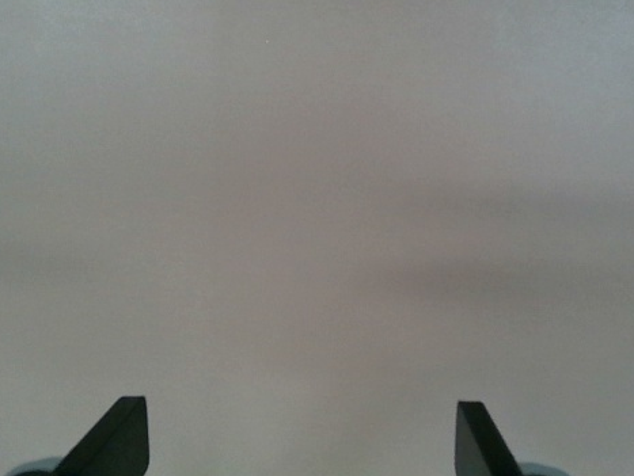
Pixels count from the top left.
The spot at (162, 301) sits 62.5 cm from the camera.
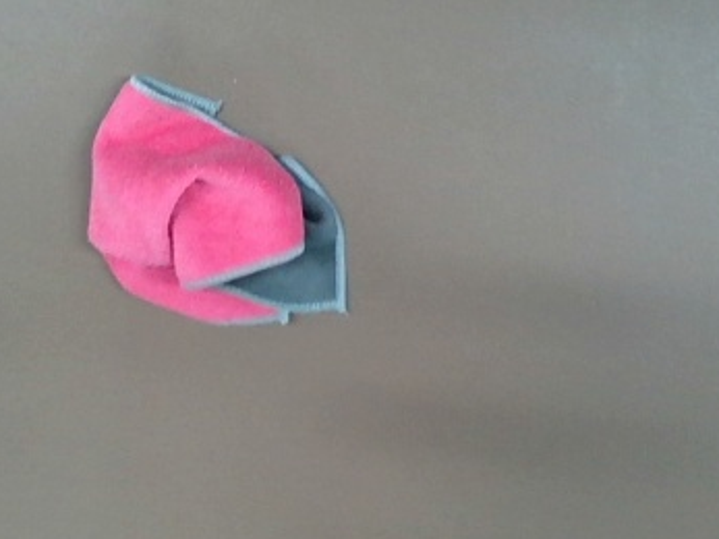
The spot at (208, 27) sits 50.1 cm from the camera.
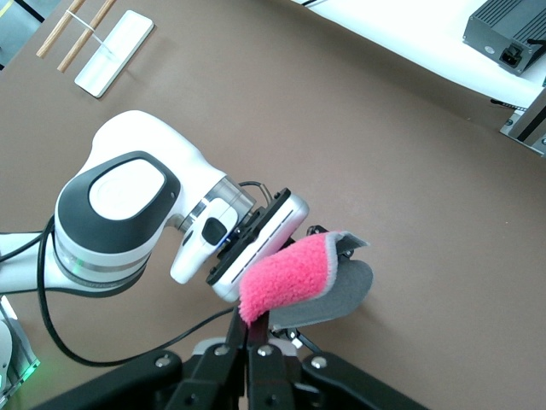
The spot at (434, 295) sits 50.0 cm from the camera.
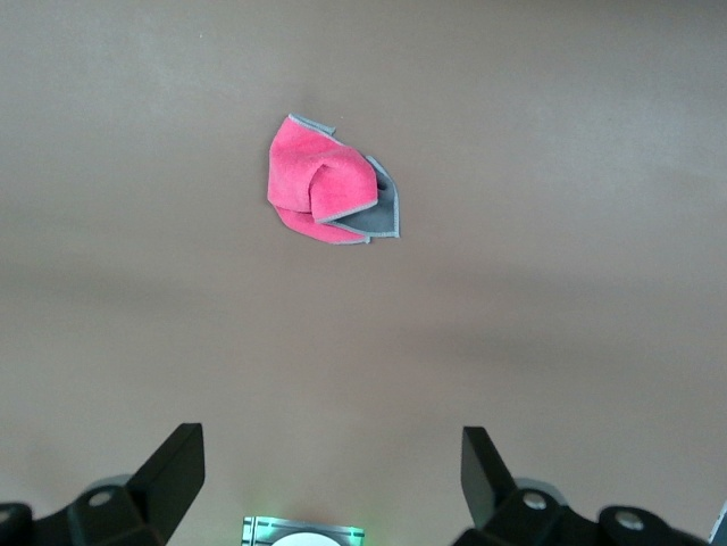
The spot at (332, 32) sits 52.1 cm from the camera.
